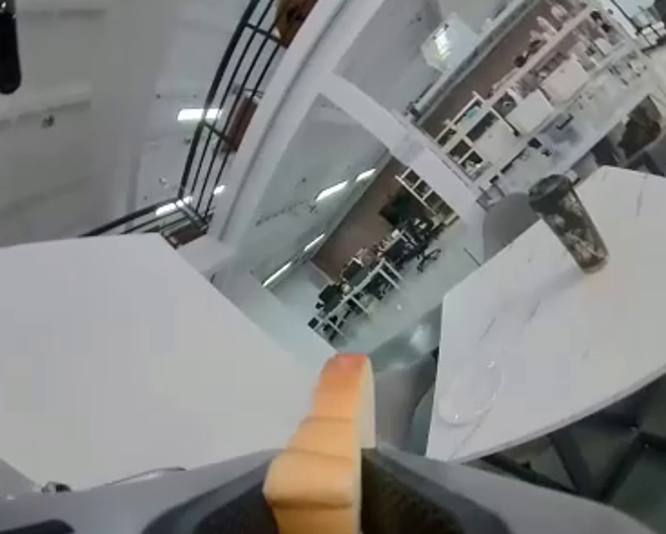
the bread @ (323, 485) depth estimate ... 6.5 centimeters
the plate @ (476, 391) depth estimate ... 47.0 centimeters
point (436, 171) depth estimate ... 239.3 centimeters
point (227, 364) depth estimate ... 114.3 centimeters
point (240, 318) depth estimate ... 138.9 centimeters
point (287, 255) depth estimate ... 572.1 centimeters
